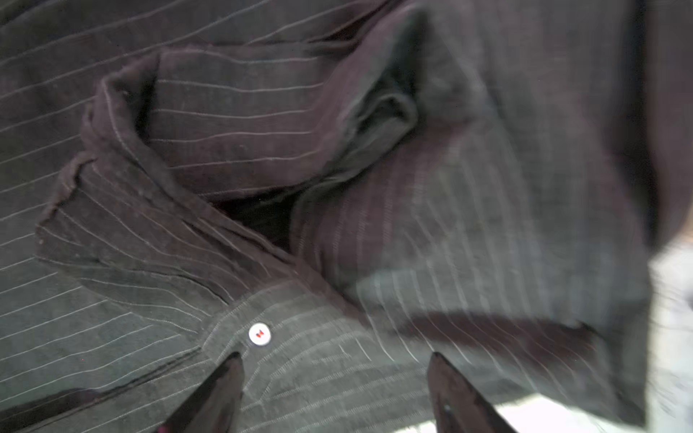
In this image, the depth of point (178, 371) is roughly 158 millimeters.
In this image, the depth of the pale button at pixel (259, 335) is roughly 143 millimeters.
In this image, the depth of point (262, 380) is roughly 157 millimeters.
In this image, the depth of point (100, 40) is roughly 123 millimeters.
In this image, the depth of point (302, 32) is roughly 126 millimeters.
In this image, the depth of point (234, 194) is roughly 126 millimeters.
